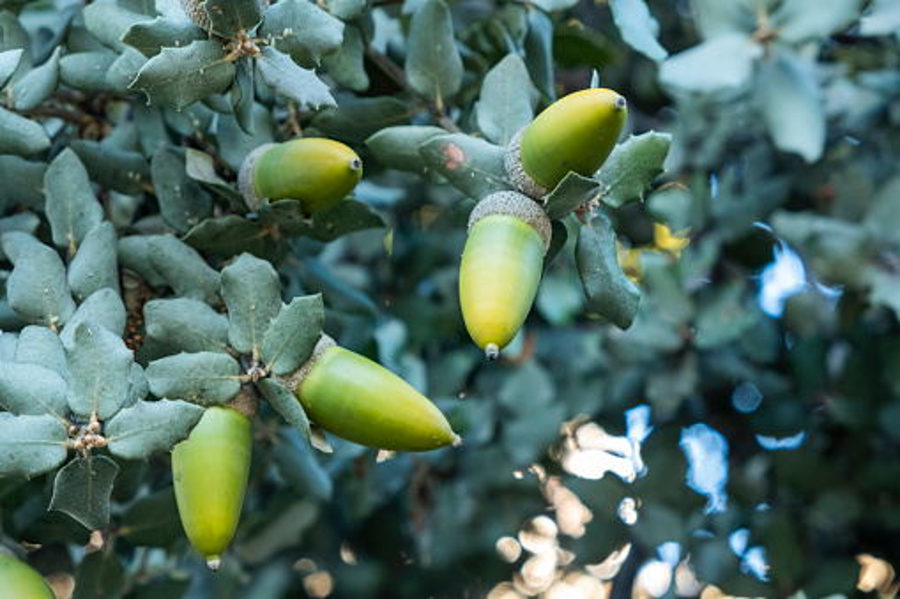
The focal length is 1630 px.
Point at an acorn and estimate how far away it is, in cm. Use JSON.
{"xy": [366, 401], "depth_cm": 28.8}
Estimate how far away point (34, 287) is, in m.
0.305
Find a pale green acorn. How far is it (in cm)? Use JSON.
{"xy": [501, 267], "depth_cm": 28.5}
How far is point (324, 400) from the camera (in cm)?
29.1
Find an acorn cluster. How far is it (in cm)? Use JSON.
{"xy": [524, 212], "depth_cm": 29.6}
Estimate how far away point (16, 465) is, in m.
0.270
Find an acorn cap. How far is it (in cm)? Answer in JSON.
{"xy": [517, 211], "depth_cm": 29.6}
